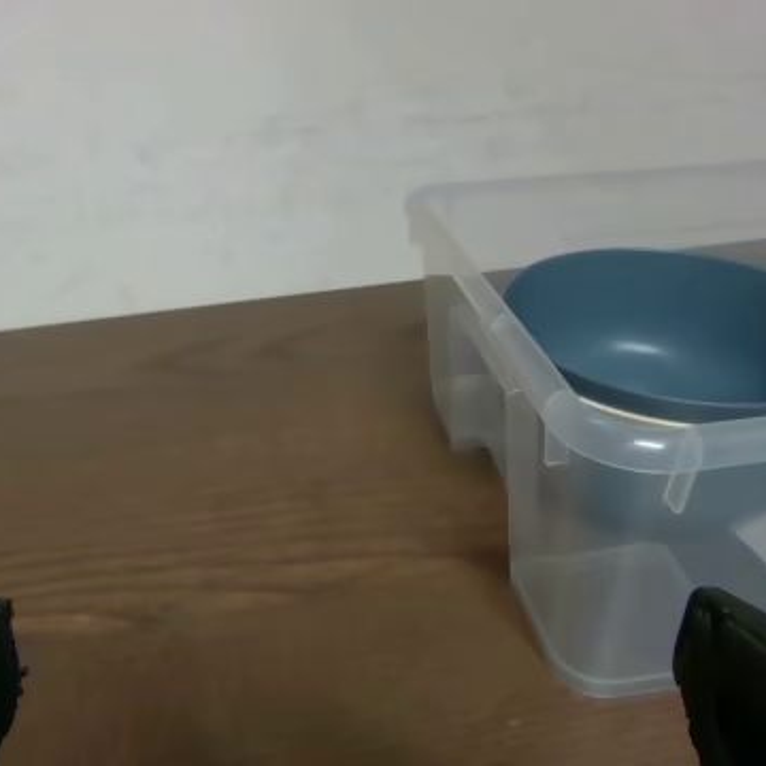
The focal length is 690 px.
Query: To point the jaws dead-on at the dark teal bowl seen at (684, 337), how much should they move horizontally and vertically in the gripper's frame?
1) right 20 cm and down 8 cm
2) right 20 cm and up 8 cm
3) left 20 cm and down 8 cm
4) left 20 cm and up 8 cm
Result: 1) right 20 cm and down 8 cm
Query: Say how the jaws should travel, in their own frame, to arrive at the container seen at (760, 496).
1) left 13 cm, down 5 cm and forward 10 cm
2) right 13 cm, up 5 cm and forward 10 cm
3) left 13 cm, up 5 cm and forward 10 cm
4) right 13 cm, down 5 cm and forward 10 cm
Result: 4) right 13 cm, down 5 cm and forward 10 cm
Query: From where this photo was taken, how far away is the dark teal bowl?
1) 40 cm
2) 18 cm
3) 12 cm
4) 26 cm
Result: 1) 40 cm
